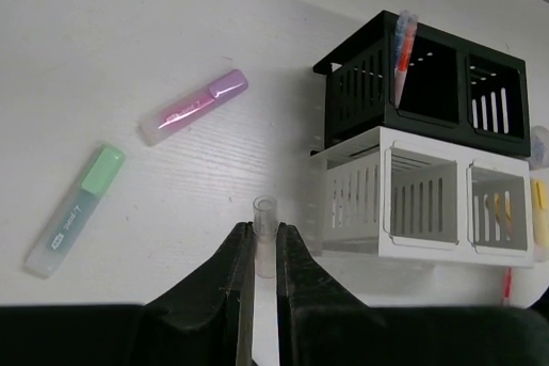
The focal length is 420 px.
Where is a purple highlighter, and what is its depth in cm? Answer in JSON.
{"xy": [165, 122], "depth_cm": 39.0}
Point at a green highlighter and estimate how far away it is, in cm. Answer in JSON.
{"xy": [65, 225], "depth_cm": 33.8}
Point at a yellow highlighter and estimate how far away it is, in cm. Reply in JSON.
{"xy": [539, 190], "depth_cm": 60.0}
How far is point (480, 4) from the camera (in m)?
0.628
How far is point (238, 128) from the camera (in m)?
0.429
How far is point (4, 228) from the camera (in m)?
0.330
